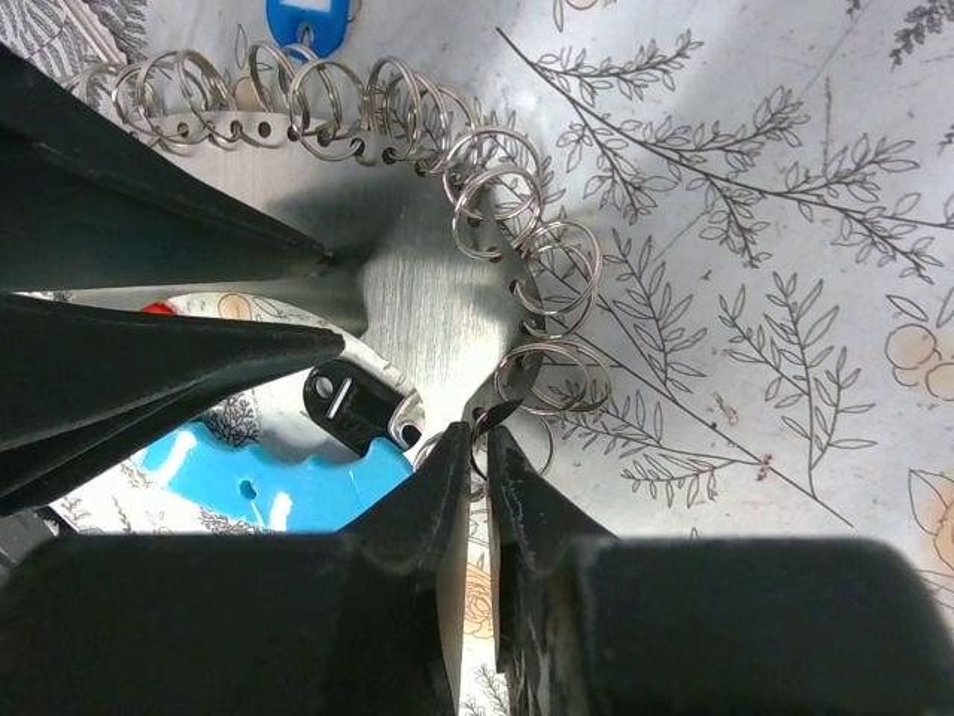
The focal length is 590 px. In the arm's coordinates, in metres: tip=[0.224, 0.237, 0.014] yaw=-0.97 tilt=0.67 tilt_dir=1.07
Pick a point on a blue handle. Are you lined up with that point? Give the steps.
Blue handle: pixel (316, 21)
Where the gripper would land if it went straight down: (490, 425)
Gap right in the picture ≈ -0.045 m
Gap up in the picture ≈ 0.101 m
Picture right, in the arm's axes = (cos(yaw), sin(yaw)) = (cos(-0.97), sin(-0.97)) = (0.565, -0.825)
Picture up, in the arm's axes = (-sin(yaw), cos(yaw)) = (0.825, 0.565)
Move = gap right * picture right + gap up * picture up = -0.045 * (0.565, -0.825) + 0.101 * (0.825, 0.565) = (0.058, 0.094) m
New position = tip + move = (0.224, 0.237) + (0.058, 0.094) = (0.282, 0.331) m
Distance to move = sqrt(0.058^2 + 0.094^2) = 0.110 m
Lined up (within 0.02 m)? 0.110 >= 0.02, so no
